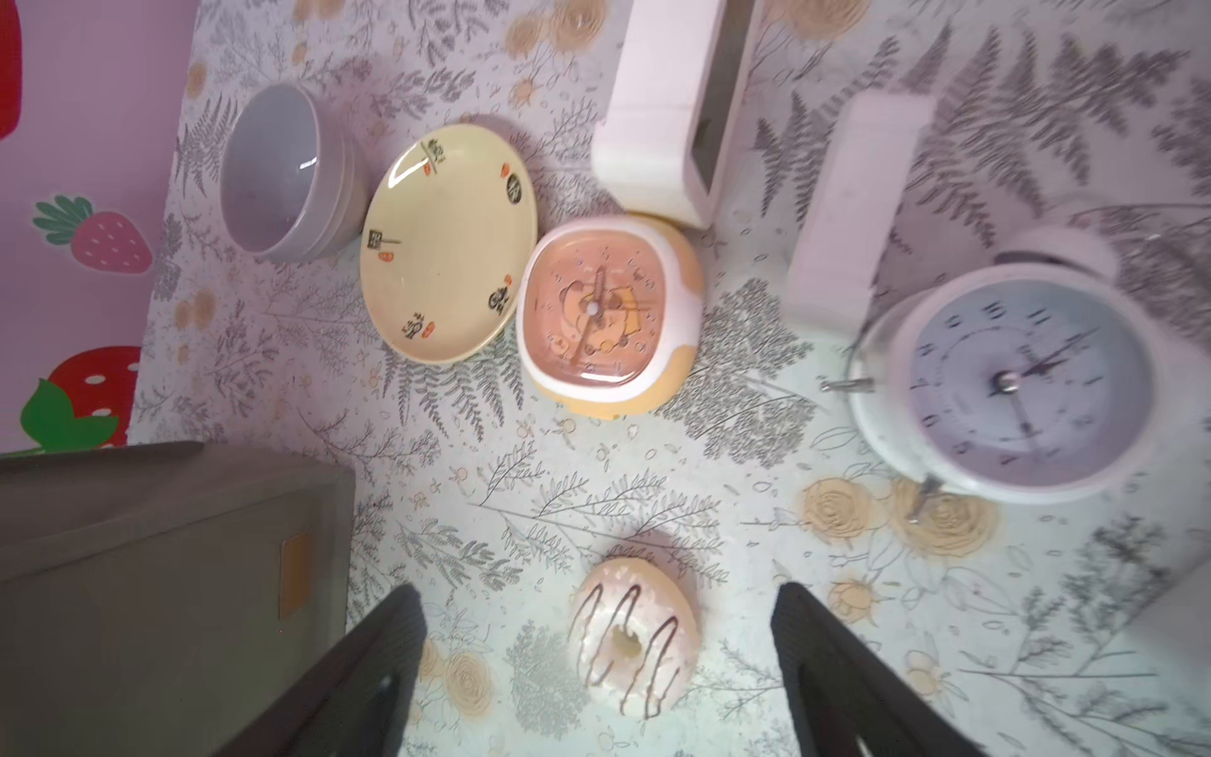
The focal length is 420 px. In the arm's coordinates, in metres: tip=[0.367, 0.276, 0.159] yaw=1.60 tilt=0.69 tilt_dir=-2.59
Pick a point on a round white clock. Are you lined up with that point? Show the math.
Round white clock: at (1001, 380)
Going straight down, the gripper lands at: (703, 506)
Offset right in the image ≈ 0.110 m
Offset up in the image ≈ 0.054 m
Image right, in the arm's axes = (cos(yaw), sin(yaw)) = (cos(1.60), sin(1.60)) = (-0.029, 1.000)
Image up, in the arm's axes = (-sin(yaw), cos(yaw)) = (-1.000, -0.029)
Move = offset right × image right + offset up × image up = 0.110 × (-0.029, 1.000) + 0.054 × (-1.000, -0.029) = (-0.057, 0.108) m
Goal = tip + move = (0.367, 0.276) + (-0.057, 0.108) = (0.310, 0.384) m
Length of the move = √((-0.057)² + 0.108²) = 0.122 m
Lined up (within 0.02 m)? 0.122 ≥ 0.02, so no
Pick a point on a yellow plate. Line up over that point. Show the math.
Yellow plate: at (449, 243)
Going straight down, the gripper lands at: (703, 506)
Offset right in the image ≈ -0.173 m
Offset up in the image ≈ 0.160 m
Image right, in the arm's axes = (cos(yaw), sin(yaw)) = (cos(1.60), sin(1.60)) = (-0.029, 1.000)
Image up, in the arm's axes = (-sin(yaw), cos(yaw)) = (-1.000, -0.029)
Move = offset right × image right + offset up × image up = -0.173 × (-0.029, 1.000) + 0.160 × (-1.000, -0.029) = (-0.155, -0.178) m
Goal = tip + move = (0.367, 0.276) + (-0.155, -0.178) = (0.212, 0.098) m
Length of the move = √((-0.155)² + (-0.178)²) = 0.236 m
Already lined up (within 0.02 m)? 0.236 ≥ 0.02, so no
